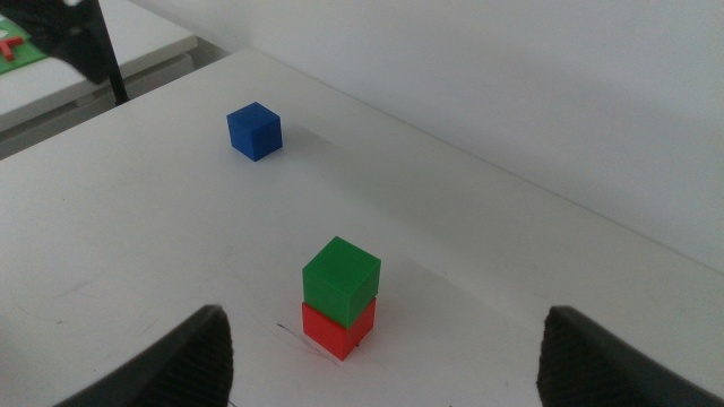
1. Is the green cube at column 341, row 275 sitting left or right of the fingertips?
left
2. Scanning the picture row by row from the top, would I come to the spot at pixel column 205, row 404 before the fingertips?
no
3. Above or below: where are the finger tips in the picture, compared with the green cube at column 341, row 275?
below
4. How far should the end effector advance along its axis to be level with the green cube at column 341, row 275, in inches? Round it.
11 in
